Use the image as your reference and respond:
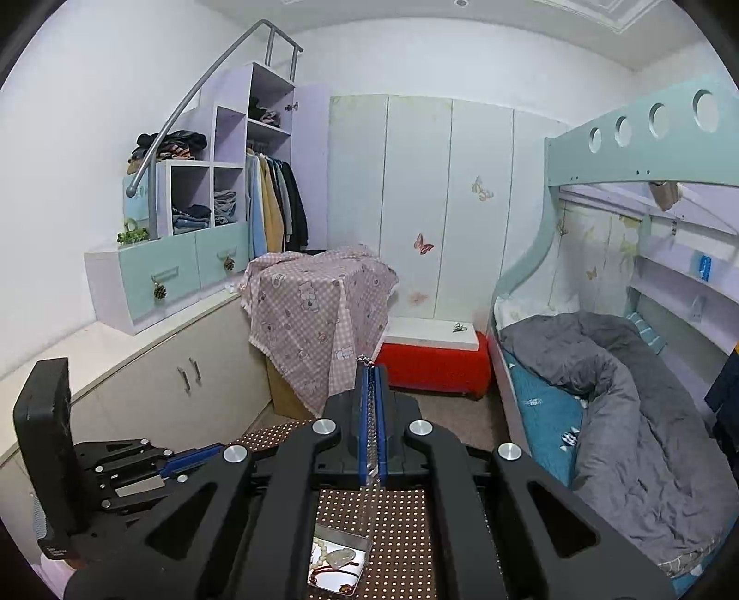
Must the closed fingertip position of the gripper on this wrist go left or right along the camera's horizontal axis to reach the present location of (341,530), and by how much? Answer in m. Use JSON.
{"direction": "left", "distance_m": 0.042}

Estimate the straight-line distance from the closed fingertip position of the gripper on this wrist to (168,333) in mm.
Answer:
937

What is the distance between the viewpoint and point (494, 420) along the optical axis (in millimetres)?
1441

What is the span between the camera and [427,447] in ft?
0.23

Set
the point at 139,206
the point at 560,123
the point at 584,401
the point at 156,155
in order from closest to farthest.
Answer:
the point at 156,155, the point at 139,206, the point at 584,401, the point at 560,123

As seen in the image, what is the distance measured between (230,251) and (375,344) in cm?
89.7

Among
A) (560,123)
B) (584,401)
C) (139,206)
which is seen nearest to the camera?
(139,206)

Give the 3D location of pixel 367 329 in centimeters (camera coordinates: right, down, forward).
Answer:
(-0.7, 14.7, 144.3)

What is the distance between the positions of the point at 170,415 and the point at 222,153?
1.21 m

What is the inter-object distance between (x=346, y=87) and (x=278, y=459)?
198.8 cm

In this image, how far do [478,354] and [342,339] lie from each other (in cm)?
81.5

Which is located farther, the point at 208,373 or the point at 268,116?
the point at 268,116

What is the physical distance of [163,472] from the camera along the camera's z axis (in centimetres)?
12.8

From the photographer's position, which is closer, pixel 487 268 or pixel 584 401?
pixel 584 401

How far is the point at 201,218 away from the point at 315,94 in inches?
43.80

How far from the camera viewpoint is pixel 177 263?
0.89 metres

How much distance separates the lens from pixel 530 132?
132.2cm

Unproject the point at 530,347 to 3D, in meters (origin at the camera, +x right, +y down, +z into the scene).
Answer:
(0.816, 0.237, 1.264)

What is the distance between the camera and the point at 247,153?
1214 mm

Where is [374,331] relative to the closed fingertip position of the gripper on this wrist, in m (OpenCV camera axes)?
(0.028, 0.130, 1.412)

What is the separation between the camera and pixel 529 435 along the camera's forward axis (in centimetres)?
82.7

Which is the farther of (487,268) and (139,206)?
(487,268)

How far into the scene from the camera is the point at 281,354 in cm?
128.5

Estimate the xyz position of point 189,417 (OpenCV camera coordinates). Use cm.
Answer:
(-67.7, 44.0, 85.4)

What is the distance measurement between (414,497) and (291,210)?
4.983 feet

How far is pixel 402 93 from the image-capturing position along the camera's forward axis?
4.645ft

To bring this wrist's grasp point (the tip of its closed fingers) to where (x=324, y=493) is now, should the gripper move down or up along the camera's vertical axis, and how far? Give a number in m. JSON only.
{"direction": "down", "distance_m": 0.285}
